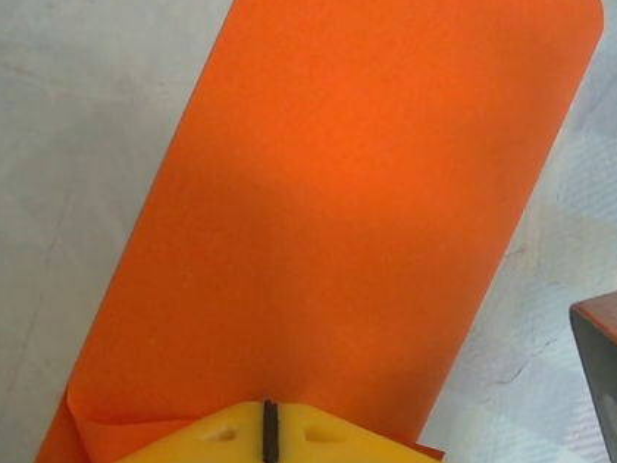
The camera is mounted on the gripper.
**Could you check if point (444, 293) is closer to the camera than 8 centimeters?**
no

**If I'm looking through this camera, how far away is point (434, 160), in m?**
It's 0.111 meters away.

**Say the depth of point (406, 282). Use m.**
Depth: 0.115 meters.

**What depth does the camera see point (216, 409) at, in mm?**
About 85 millimeters from the camera.

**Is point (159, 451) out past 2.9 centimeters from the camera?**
yes

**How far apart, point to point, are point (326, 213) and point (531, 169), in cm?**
That's roughly 7.8 centimeters.

